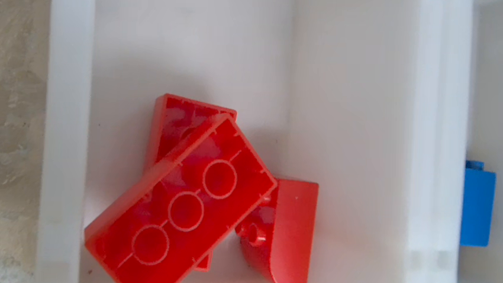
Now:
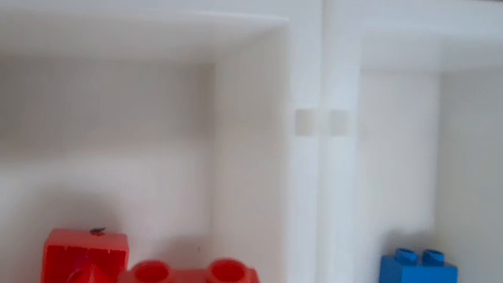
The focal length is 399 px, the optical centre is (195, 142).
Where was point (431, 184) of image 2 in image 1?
[472, 106]
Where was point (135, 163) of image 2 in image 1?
[227, 50]
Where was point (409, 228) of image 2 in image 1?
hidden
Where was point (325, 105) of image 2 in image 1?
out of view
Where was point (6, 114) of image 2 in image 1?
out of view
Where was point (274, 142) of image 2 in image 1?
out of view
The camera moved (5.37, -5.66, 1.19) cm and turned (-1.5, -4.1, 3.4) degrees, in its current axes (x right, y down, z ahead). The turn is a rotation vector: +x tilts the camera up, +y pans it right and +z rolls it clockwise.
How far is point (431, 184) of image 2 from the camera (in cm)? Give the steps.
Same point in image 1: (472, 106)
Lens distortion: small
Without the rotation = (472, 106) rotated by (1.5, 4.1, -3.4) degrees = (514, 75)
Shift in y = 75 − 184 = -109 px
Pixels from centre = 75 − 142 = -67 px
Depth = (focal length × move down − pixels from centre × move ahead) ÷ shift = (399 × (-5.66) − (-67) × 1.19) ÷ (-109) = (-2258.34 − (-79.73)) ÷ (-109) = -2178.61 ÷ (-109) = 20.0 cm
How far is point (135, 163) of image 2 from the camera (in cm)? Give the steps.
Same point in image 1: (227, 50)
Lens distortion: small, but non-square pixels can throw off triangulation
Depth ≈ 17.9 cm
